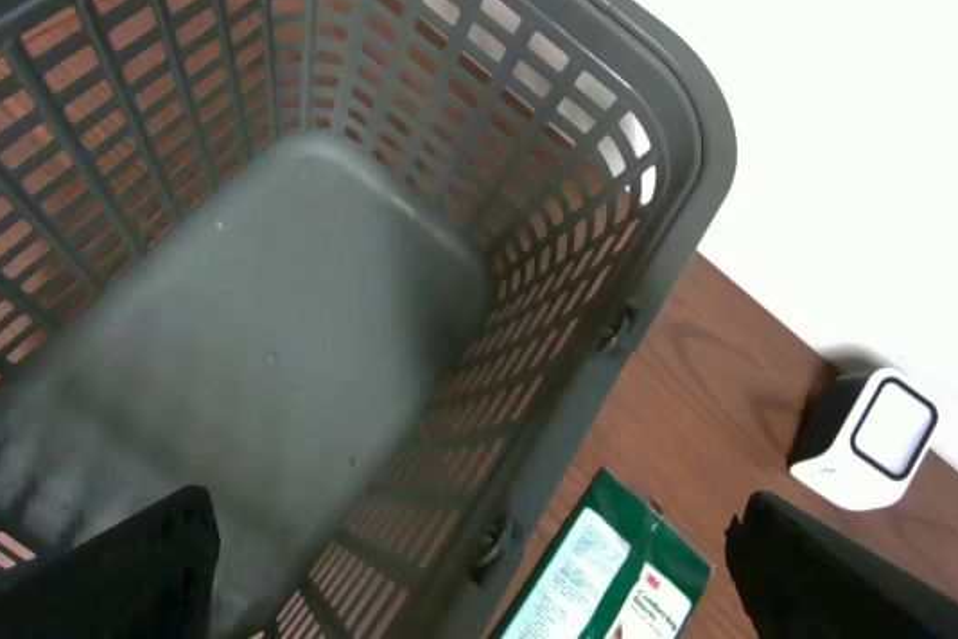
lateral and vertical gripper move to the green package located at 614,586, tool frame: 11.1cm right / 34.1cm down
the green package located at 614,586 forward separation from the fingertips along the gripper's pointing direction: 26.4cm
